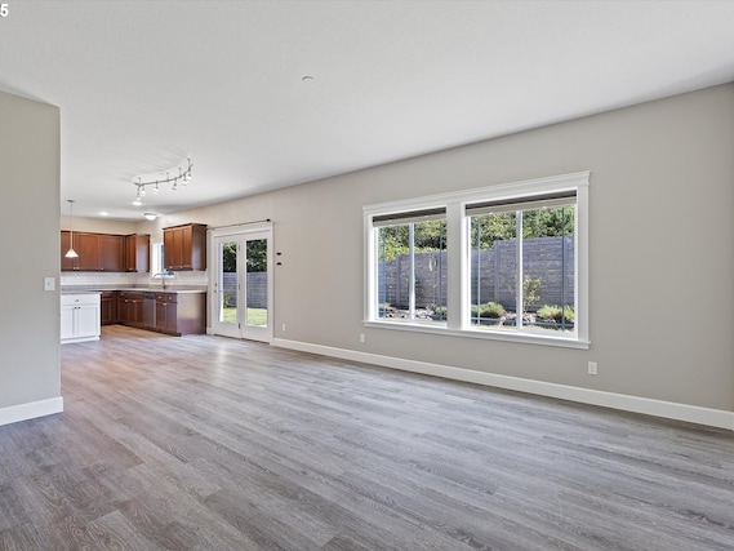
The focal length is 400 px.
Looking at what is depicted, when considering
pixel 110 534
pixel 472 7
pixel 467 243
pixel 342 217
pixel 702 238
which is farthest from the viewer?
pixel 342 217

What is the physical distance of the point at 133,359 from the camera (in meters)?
5.78

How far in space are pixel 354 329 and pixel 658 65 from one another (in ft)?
14.1

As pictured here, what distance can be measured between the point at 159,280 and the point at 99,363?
4.80 meters

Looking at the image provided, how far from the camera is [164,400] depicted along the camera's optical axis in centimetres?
387

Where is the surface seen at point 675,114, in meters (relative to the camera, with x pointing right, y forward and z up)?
(2.60, 3.39, 1.36)

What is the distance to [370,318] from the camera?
5.56 m

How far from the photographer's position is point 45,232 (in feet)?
11.5

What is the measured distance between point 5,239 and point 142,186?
3.53 m

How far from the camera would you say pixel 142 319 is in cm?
902

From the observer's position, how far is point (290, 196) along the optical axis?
21.9 ft

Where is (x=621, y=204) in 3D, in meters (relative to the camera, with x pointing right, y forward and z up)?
(2.30, 3.63, 0.64)

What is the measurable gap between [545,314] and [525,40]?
2.66 metres

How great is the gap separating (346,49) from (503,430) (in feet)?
9.98

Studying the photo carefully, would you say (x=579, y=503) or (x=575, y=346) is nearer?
(x=579, y=503)

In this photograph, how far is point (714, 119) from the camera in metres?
3.24

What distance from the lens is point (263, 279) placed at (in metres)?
7.31

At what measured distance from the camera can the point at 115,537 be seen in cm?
185

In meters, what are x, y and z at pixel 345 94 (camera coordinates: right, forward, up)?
(-0.19, 3.36, 1.53)

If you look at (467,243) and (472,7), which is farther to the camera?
(467,243)

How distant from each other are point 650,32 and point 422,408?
10.7ft

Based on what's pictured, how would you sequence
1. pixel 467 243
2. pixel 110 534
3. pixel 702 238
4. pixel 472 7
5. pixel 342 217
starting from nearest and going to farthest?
1. pixel 110 534
2. pixel 472 7
3. pixel 702 238
4. pixel 467 243
5. pixel 342 217

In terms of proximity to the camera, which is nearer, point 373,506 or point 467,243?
point 373,506
